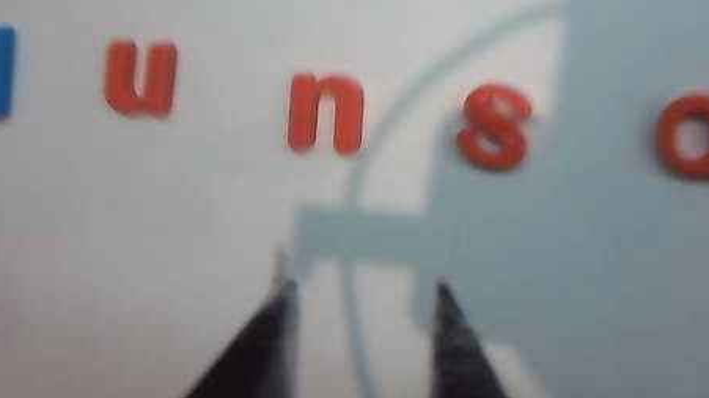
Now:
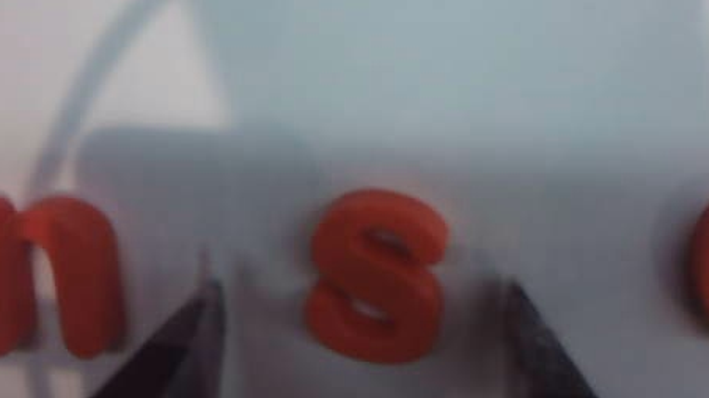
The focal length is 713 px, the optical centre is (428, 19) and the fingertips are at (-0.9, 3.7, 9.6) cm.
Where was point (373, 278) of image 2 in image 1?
[494, 122]
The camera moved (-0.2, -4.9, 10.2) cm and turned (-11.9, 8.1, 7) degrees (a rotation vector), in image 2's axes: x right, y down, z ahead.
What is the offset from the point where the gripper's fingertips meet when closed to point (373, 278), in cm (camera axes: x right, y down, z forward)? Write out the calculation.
In image 1: (494, 122)
Lens distortion: small
Corrected for the turn = (494, 122) rotated by (11.9, -8.1, -7) degrees = (396, -29)
Parallax in y = -29 − 278 = -307 px
Pixels from centre = -29 − 19 = -48 px
Depth = (focal length × move down − pixels from centre × move ahead) ÷ parallax = (713 × (-4.9) − (-48) × 10.2) ÷ (-307) = (-3493.7 − (-489.6)) ÷ (-307) = -3004.1 ÷ (-307) = 9.8 cm
Right of the camera = (x − centre x) × depth ÷ focal length = (373 − 428) × 9.8 ÷ 713 = -0.8 cm
Down from the camera = (y − centre y) × depth ÷ focal length = (278 − 19) × 9.8 ÷ 713 = 3.6 cm
Offset = (right, down, depth) − fingertips = (-0.8, 3.6, 9.8) − (-0.9, 3.7, 9.6) = (0.1, -0.1, 0.2) cm
Would closing now pinch that exact spot? yes
